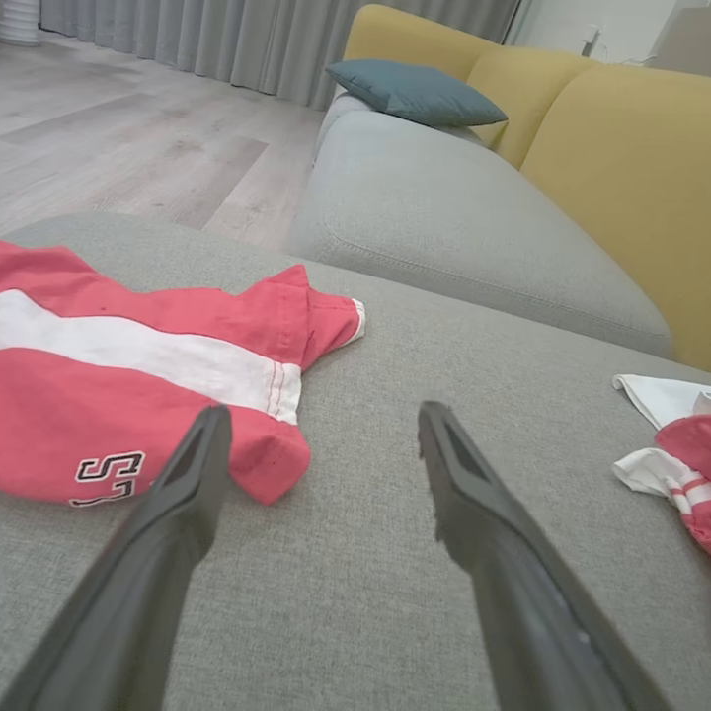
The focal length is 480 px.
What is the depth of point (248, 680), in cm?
16.4
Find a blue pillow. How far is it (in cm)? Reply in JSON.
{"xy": [415, 91], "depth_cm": 152.6}
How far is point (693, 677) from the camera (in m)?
0.20
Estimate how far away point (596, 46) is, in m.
1.86
